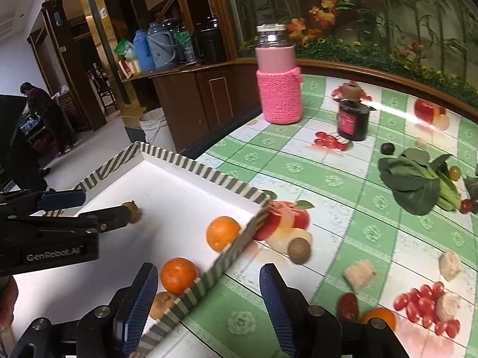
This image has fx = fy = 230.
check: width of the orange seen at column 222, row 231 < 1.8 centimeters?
No.

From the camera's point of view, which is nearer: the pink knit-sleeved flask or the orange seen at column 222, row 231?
orange

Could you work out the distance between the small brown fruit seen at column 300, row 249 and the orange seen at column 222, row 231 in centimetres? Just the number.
7.0

